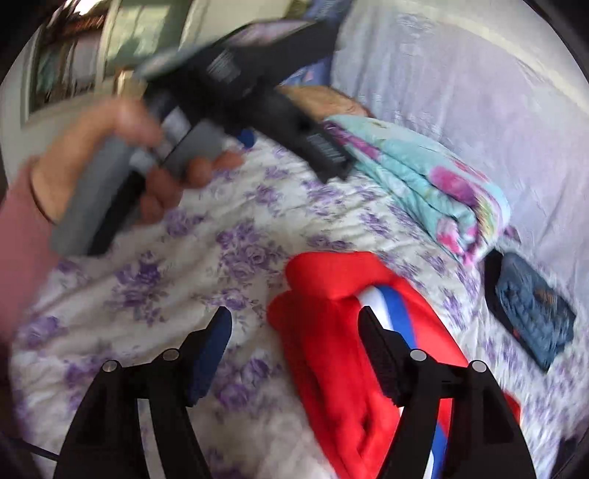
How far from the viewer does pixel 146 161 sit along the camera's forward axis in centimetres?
9.7

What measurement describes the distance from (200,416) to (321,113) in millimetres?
659

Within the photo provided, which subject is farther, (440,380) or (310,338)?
(310,338)

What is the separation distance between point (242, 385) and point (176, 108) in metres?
0.17

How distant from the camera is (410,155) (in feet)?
1.23

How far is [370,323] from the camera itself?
98 mm

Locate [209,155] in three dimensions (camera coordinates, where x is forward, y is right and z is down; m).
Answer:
(0.129, -0.053, -0.053)

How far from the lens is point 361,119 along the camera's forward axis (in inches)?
19.18

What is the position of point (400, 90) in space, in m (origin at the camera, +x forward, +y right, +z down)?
(0.642, 0.388, -0.559)

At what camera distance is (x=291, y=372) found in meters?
0.13

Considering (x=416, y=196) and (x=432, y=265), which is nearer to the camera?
(x=432, y=265)

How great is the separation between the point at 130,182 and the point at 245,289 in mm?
117

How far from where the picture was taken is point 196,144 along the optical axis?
0.383ft

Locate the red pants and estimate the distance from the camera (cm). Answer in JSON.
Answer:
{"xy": [331, 332], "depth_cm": 13.4}

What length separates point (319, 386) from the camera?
118 mm

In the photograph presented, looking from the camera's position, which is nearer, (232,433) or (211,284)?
(232,433)

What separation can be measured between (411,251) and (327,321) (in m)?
0.21

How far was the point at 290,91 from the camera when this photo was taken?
1.792 feet
